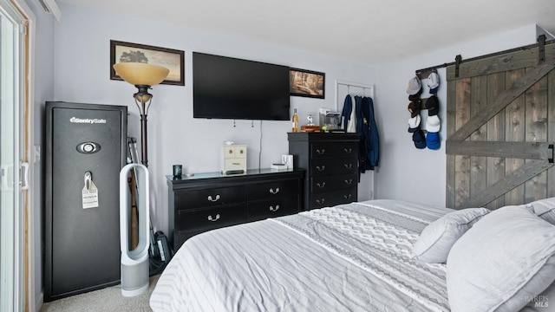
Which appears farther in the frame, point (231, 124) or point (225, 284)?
point (231, 124)

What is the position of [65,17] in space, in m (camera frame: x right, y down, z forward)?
(-1.85, -1.21, 2.43)

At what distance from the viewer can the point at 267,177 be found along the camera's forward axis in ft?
9.86

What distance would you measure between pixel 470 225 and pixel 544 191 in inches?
101

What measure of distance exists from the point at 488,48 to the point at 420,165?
5.34 ft

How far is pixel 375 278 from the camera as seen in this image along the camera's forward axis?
102 cm

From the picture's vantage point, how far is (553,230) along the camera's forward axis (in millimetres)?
756

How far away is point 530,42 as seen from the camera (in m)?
2.92

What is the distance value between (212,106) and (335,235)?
7.01 ft

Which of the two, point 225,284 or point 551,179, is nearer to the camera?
point 225,284

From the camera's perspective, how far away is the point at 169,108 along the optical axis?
2895mm

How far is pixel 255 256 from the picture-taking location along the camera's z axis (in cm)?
121

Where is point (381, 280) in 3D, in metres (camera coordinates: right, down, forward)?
(0.38, 0.45, 1.01)

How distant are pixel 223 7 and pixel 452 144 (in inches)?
125

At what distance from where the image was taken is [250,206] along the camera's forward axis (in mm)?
2906

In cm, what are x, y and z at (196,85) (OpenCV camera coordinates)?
(-87, -76, 299)

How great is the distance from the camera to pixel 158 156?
2.84m

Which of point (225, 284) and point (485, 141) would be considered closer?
point (225, 284)

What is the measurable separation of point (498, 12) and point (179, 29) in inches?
124

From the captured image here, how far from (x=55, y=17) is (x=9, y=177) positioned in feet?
4.71

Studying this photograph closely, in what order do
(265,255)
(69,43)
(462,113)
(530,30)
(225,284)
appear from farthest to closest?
(462,113)
(530,30)
(69,43)
(265,255)
(225,284)

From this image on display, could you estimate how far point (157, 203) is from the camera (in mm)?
2855

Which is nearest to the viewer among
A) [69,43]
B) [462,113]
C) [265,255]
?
[265,255]
